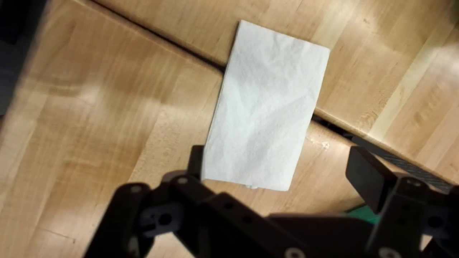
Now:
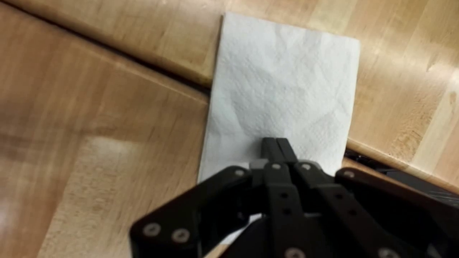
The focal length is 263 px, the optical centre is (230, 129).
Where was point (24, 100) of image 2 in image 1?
[127, 82]
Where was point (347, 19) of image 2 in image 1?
[340, 33]
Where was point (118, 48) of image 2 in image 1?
[187, 48]
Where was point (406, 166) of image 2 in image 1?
[365, 135]
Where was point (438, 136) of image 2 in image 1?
[388, 115]
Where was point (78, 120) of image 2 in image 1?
[159, 96]
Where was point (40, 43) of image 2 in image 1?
[140, 44]
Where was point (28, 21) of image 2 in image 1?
[133, 28]
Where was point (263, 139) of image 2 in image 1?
moved
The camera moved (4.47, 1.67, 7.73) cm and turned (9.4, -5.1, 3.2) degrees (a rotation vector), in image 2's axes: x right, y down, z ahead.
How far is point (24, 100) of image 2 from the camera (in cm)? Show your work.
In image 1: (127, 82)
Lens distortion: small
Without the rotation = (127, 82) rotated by (-9.4, 5.1, -3.2) degrees = (153, 131)
Shift in x = 153 - 24 = 129 px
Pixels from centre = 153 - 230 = -77 px
Depth = (focal length × move right - pixels from centre × move ahead) / shift = (263 × 4.47 - (-77) × 7.73) / 129 = (1175.61 - (-595.21)) / 129 = 1770.82 / 129 = 13.7 cm
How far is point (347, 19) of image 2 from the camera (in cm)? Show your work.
In image 1: (340, 33)
Lens distortion: small
Without the rotation = (340, 33) rotated by (-9.4, 5.1, -3.2) degrees = (358, 70)
Shift in y = 70 - 19 = 51 px
Pixels from centre = 70 - 129 = -59 px
Depth = (focal length × move down - pixels from centre × move ahead) / shift = (263 × 1.67 - (-59) × 7.73) / 51 = (439.21 - (-456.07)) / 51 = 895.28 / 51 = 17.6 cm
